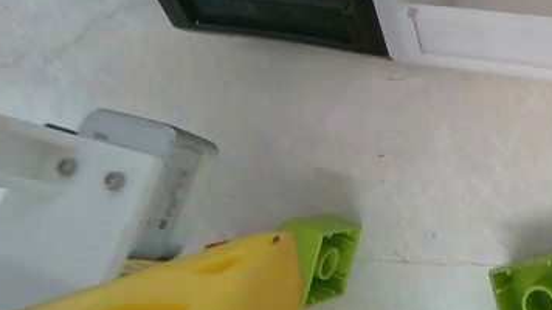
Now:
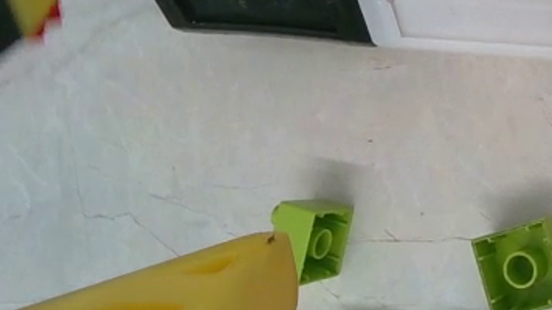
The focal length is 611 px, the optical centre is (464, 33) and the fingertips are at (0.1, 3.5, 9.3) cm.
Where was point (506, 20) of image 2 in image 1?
[536, 43]
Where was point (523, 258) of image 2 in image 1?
[543, 292]
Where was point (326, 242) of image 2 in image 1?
[333, 261]
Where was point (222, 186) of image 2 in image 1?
[222, 195]
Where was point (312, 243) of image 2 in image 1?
[319, 263]
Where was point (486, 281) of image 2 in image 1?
out of view
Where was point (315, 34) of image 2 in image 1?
[327, 44]
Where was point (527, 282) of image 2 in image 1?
out of view
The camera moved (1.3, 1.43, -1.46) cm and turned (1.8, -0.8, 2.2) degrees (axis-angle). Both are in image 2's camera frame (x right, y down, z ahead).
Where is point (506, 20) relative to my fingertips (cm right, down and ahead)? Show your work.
Same point in image 1: (536, 43)
Lens distortion: small
Corrected for the turn = (536, 43) rotated by (-1.8, 0.8, -2.2) degrees = (545, 59)
Parallax in x = 545 - 506 = 39 px
Pixels from centre = 545 - 464 = 81 px
Depth = (focal length · move right - pixels from centre · move ahead) / parallax = (611 · 1.3 - 81 · (-1.46)) / 39 = (794.3 - (-118.26)) / 39 = 912.56 / 39 = 23.4 cm
Right of the camera = (x - centre x) · depth / focal length = (506 - 464) · 23.4 / 611 = 1.6 cm
Down from the camera = (y - centre y) · depth / focal length = (20 - 33) · 23.4 / 611 = -0.5 cm
Offset = (right, down, depth) - fingertips = (1.6, -0.5, 23.4) - (0.1, 3.5, 9.3) = (1.5, -4.0, 14.1) cm
If I closed now, would that point be between the fingertips? no
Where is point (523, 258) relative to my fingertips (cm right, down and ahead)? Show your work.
Same point in image 1: (543, 292)
Lens distortion: small
Corrected for the turn = (543, 292) rotated by (-1.8, 0.8, -2.2) degrees = (563, 312)
Parallax in y = 312 - 258 = 54 px
Pixels from centre = 312 - 33 = 279 px
Depth = (focal length · move down - pixels from centre · move ahead) / parallax = (611 · 1.43 - 279 · (-1.46)) / 54 = (873.73 - (-407.34)) / 54 = 1281.07 / 54 = 23.7 cm
Right of the camera = (x - centre x) · depth / focal length = (523 - 464) · 23.7 / 611 = 2.3 cm
Down from the camera = (y - centre y) · depth / focal length = (258 - 33) · 23.7 / 611 = 8.7 cm
Offset = (right, down, depth) - fingertips = (2.3, 8.7, 23.7) - (0.1, 3.5, 9.3) = (2.2, 5.2, 14.4) cm
If I closed now, would that point be between the fingertips? no
